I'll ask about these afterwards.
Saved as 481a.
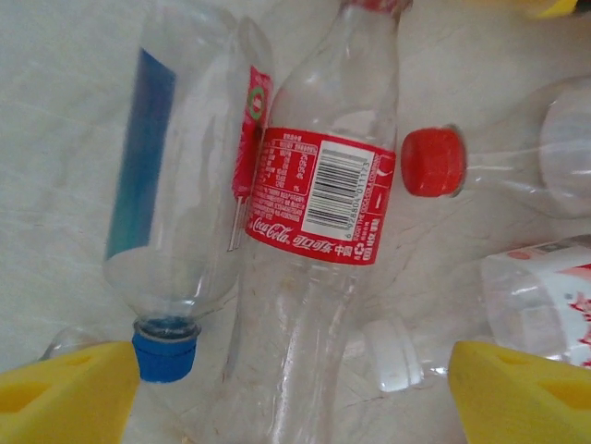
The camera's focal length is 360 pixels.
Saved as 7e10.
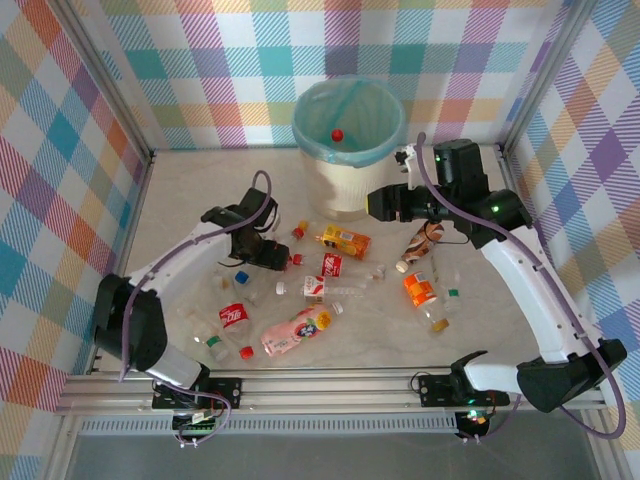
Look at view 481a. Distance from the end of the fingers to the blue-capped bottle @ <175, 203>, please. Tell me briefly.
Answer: Around 0.085 metres to the blue-capped bottle @ <175, 203>.
